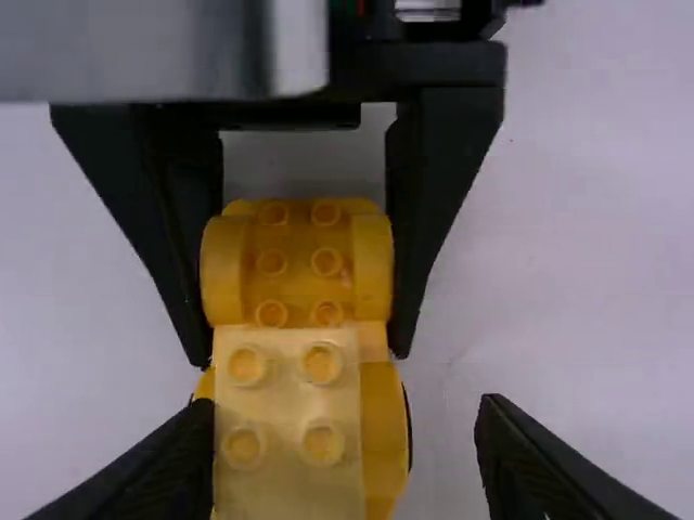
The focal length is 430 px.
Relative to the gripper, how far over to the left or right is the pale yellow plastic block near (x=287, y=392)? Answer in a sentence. The lateral move that lines the hand up with the pale yellow plastic block near (x=287, y=392) is 1.4 cm left.
